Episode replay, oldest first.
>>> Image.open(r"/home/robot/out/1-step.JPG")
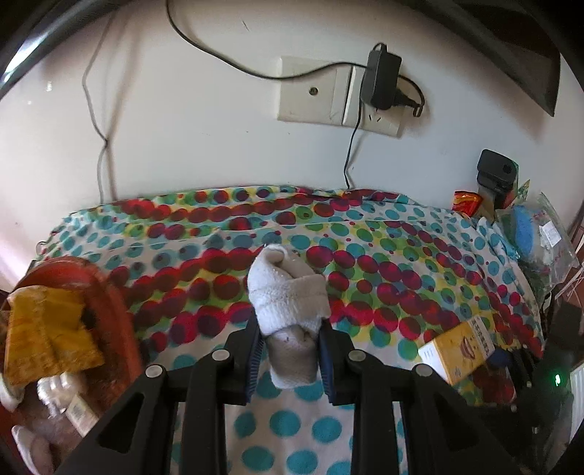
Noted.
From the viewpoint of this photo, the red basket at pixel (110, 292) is 15.3 cm away.
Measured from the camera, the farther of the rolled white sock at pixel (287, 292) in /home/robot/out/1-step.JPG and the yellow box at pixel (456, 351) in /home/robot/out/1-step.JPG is the yellow box.
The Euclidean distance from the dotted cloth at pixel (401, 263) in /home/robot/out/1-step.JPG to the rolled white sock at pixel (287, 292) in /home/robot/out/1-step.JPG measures 21.6 cm.
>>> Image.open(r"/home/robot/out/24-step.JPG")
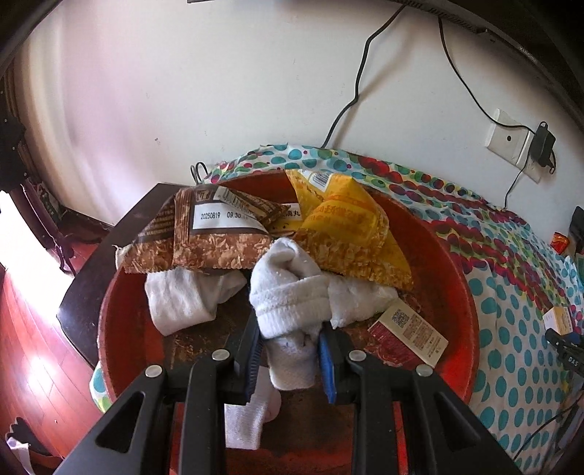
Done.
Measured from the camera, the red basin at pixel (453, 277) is 17.3 cm away.
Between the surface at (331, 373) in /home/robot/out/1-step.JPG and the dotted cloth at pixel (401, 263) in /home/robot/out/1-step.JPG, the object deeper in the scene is the dotted cloth at pixel (401, 263) in /home/robot/out/1-step.JPG.
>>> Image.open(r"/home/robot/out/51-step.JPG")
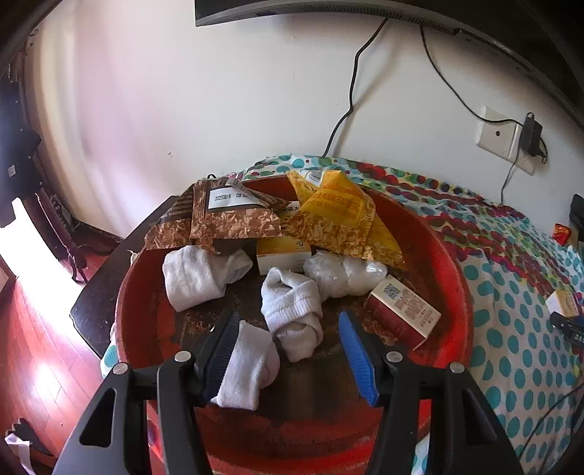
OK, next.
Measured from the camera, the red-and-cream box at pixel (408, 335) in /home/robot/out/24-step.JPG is 14.2 cm away.
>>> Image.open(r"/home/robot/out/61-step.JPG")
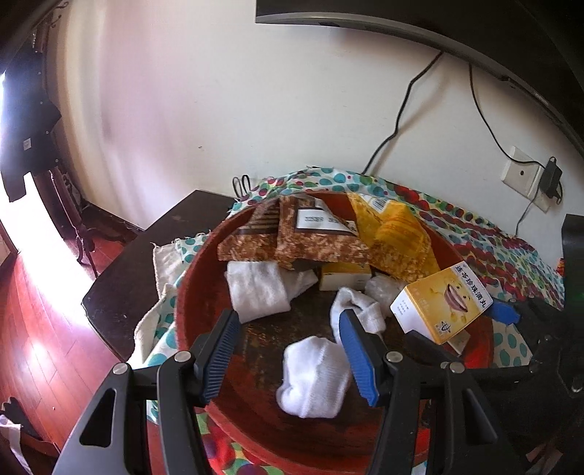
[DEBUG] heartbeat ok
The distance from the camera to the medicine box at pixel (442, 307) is 12.9 cm.
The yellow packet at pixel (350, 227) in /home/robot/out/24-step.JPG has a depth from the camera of 14.8 cm.
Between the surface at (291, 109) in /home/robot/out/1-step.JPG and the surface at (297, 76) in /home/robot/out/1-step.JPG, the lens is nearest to the surface at (297, 76) in /home/robot/out/1-step.JPG.
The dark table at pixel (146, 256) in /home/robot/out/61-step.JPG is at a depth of 44.5 cm.
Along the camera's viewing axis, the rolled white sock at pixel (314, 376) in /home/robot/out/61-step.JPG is 12.9 cm out.
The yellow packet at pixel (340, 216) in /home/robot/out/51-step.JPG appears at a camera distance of 17.5 cm.
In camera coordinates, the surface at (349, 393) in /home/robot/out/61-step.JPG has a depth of 15.7 cm.
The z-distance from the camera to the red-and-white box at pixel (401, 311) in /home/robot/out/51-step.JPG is 15.7 cm.
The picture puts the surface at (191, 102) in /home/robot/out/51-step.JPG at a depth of 41.1 cm.
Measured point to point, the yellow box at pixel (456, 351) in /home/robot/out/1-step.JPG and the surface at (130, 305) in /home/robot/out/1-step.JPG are 32.9 cm apart.
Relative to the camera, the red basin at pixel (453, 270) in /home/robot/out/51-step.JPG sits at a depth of 17.4 cm.
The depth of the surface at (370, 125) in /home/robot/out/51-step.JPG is 34.6 cm.
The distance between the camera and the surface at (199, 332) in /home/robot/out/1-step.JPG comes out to 17.8 cm.
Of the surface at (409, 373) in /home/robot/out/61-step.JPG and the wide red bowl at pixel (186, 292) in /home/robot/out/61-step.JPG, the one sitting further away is the wide red bowl at pixel (186, 292) in /home/robot/out/61-step.JPG.
